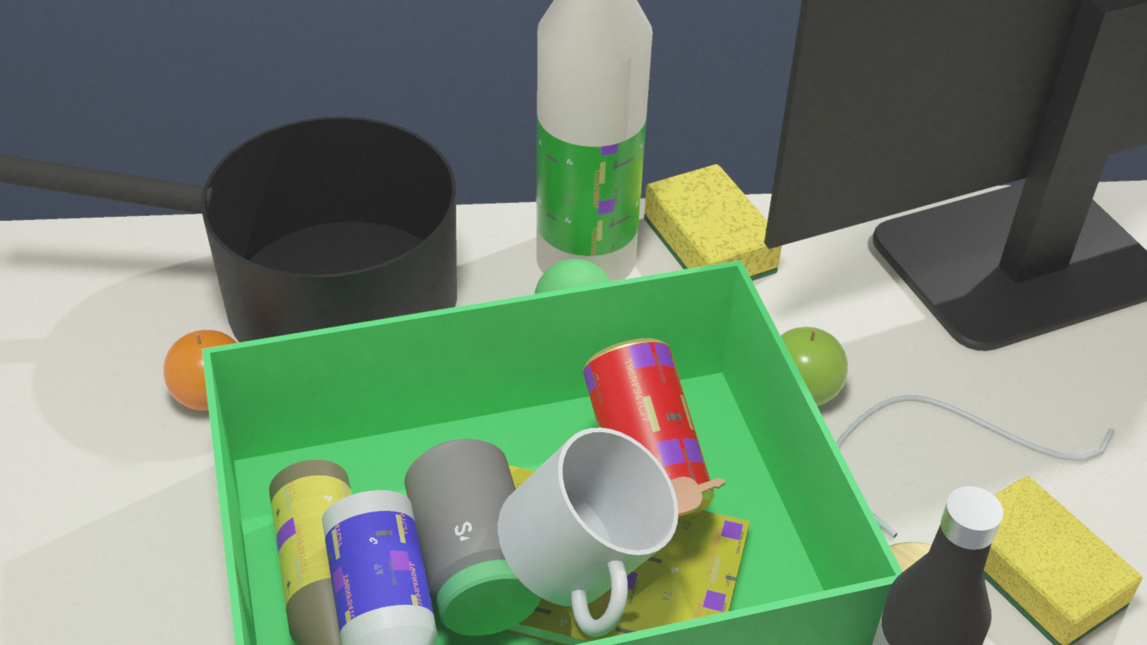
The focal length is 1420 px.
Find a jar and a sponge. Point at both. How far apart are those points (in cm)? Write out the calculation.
Jar: at (466, 536), depth ≈ 92.0 cm
Sponge: at (1055, 566), depth ≈ 98.0 cm
Offset in the image plane ≈ 40.3 cm
Depth offset = 98.0 - 92.0 = 6.0 cm
Total distance = √(offset in the image plane² + depth offset²) = √(40.3² + 6.0²) = 40.7 cm
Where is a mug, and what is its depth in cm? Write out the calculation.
Location: (608, 506)
Edge pixels: (536, 593), (648, 451)
Size in the image = √((648 - 536)² + (593 - 451)²) = 181 px
Physical size ≈ 11.7 cm
Depth = focal length × physical size / size in the image = 1420 × 11.7 / 181 = 91.8 cm
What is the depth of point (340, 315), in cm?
108.6
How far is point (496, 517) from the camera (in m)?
0.932
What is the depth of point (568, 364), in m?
1.095
